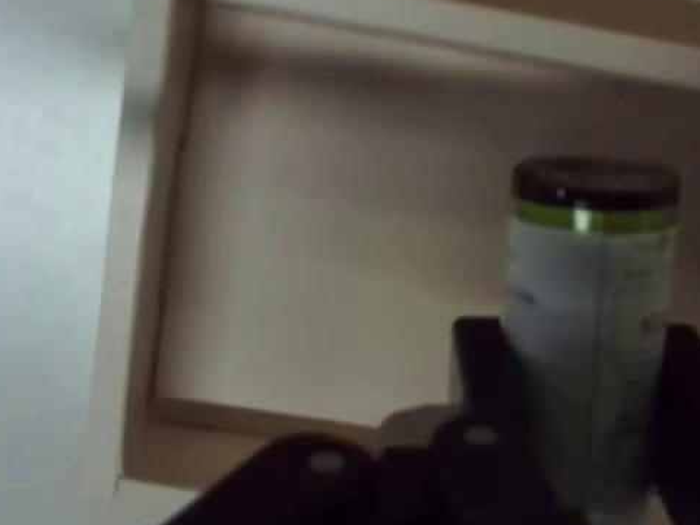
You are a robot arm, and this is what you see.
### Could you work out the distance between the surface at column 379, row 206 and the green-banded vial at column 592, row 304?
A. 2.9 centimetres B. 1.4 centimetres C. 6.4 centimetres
C

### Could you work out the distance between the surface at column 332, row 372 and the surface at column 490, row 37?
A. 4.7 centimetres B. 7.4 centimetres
B

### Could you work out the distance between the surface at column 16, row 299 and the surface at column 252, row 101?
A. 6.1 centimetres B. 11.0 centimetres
A

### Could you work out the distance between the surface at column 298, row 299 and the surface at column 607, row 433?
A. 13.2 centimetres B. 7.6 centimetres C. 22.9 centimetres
B

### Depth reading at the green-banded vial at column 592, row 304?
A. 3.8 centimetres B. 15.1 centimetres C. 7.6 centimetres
B

